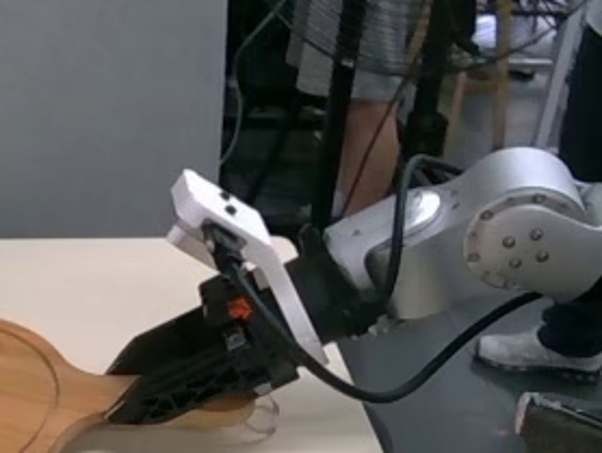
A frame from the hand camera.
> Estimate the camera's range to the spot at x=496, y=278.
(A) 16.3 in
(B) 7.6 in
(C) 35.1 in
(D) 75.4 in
(A)
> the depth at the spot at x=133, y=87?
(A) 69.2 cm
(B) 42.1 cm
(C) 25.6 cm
(A)
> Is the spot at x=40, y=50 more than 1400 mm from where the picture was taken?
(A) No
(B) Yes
(A)
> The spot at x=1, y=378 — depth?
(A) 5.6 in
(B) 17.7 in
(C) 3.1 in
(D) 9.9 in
(B)
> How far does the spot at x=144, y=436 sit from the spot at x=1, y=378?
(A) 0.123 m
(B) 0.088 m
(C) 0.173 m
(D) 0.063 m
(B)
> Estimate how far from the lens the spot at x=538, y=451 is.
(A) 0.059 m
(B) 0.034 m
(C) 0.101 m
(C)
